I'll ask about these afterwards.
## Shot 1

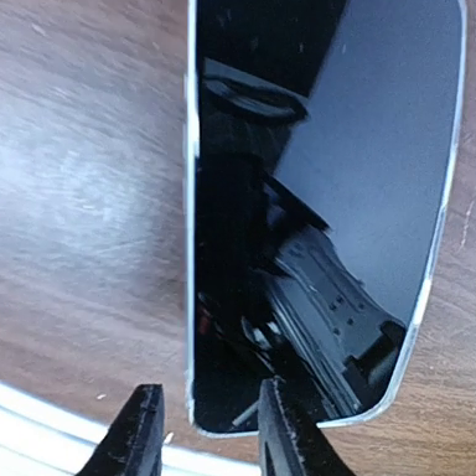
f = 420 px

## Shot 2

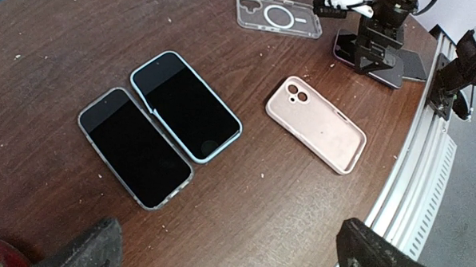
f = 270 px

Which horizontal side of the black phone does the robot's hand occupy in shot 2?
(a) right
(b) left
(a) right
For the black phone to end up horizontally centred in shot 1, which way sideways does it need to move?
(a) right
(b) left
(b) left
